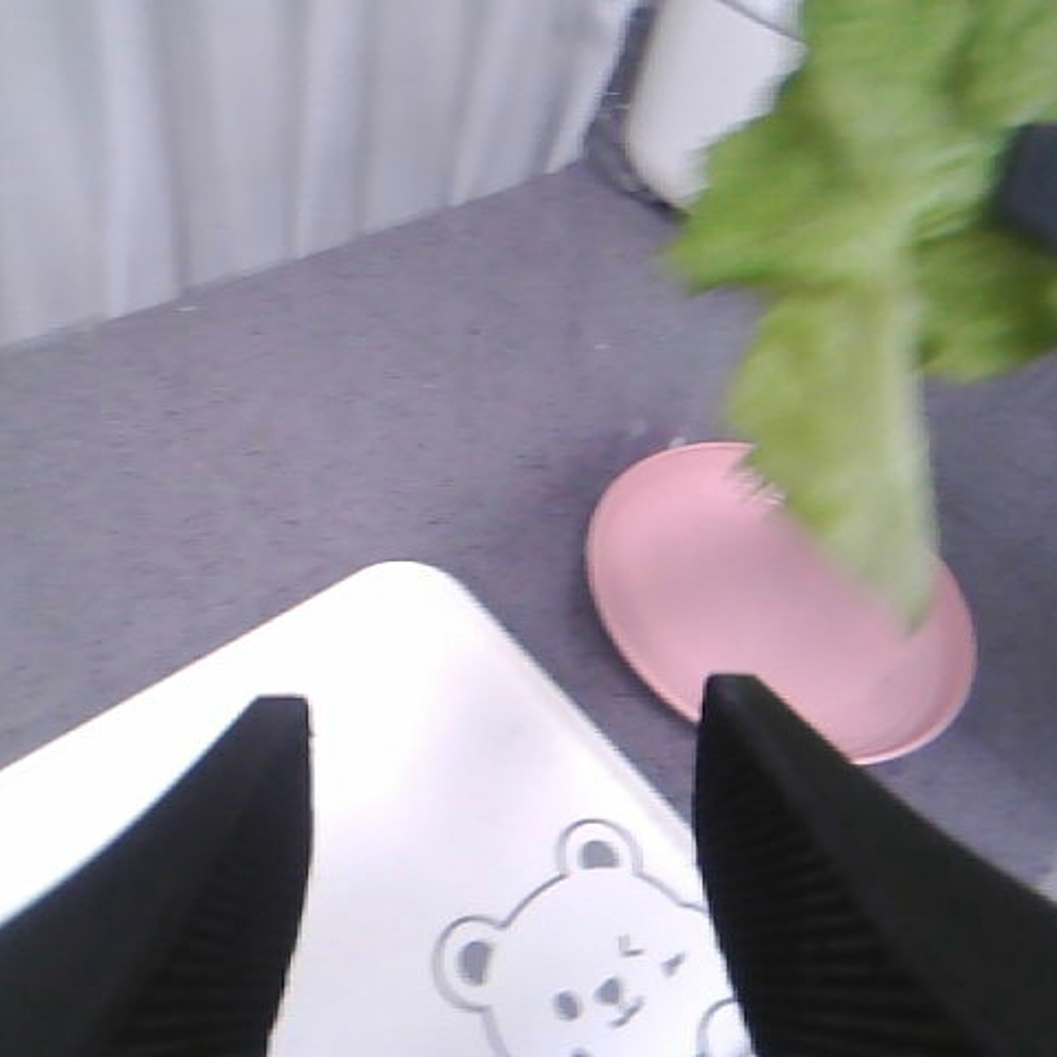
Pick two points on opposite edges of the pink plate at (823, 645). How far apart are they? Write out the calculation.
Actual size ≈ 19.8 cm
Endpoints: (597, 510), (951, 722)
Size in the image = √((951 − 597)² + (722 − 510)²) = 413 px
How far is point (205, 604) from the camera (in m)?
0.52
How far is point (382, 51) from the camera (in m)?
0.67
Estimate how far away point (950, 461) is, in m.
0.69
